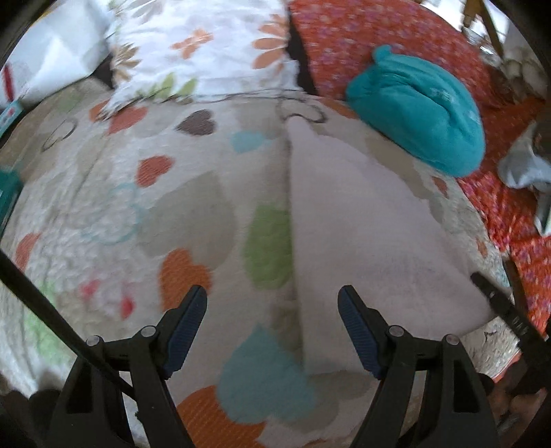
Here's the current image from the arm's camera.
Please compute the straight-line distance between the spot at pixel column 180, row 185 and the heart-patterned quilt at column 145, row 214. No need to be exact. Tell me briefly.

Best guess: 0.06 m.

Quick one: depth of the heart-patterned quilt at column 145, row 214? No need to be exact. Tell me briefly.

I'd estimate 0.21 m.

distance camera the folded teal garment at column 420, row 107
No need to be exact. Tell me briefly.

Approximately 0.28 m.

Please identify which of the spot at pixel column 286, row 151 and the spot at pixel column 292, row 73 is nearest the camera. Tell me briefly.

the spot at pixel column 286, row 151

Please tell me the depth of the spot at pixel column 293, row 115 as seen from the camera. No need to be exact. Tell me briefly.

About 0.34 m.

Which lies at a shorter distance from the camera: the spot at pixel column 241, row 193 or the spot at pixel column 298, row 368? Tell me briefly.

The nearer one is the spot at pixel column 298, row 368.

